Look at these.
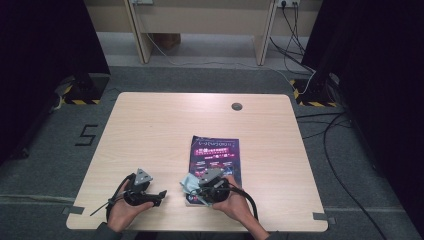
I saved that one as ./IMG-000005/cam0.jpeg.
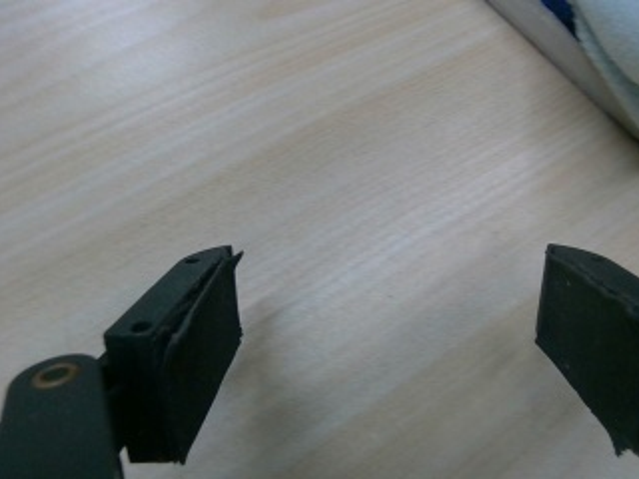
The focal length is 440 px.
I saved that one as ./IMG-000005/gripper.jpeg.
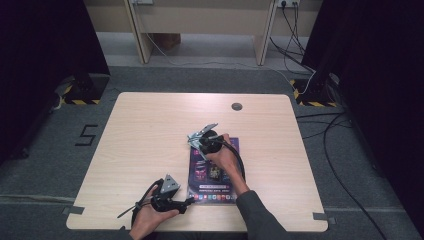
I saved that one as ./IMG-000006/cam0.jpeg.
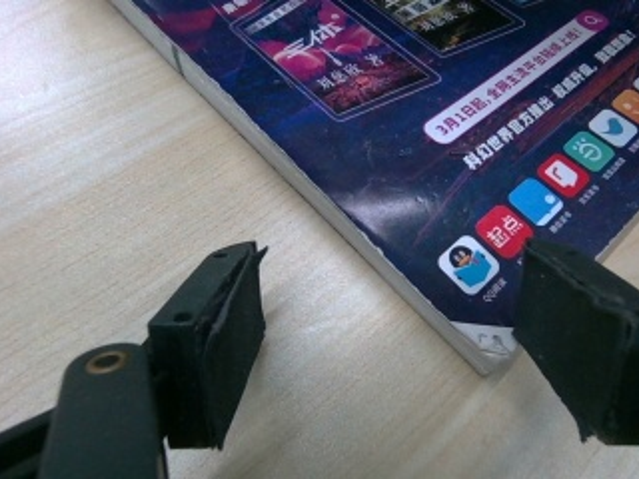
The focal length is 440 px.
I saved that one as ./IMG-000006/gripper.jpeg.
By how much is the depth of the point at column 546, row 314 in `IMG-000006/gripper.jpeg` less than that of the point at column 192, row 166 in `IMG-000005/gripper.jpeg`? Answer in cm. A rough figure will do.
6
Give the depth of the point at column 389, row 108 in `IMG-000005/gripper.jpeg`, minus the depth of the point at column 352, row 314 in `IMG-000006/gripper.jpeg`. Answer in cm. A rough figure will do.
3
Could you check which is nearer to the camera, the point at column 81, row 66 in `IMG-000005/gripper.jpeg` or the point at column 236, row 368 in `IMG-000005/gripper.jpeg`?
point at column 236, row 368 in `IMG-000005/gripper.jpeg`
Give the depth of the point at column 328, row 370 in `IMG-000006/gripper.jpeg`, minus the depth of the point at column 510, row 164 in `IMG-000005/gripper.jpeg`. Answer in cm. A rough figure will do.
-2
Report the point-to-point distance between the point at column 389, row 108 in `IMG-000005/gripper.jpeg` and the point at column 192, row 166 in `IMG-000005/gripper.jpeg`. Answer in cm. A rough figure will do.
7
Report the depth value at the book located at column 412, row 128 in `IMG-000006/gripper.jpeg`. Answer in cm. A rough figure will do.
13
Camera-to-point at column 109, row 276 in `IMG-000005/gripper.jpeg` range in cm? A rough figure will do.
12
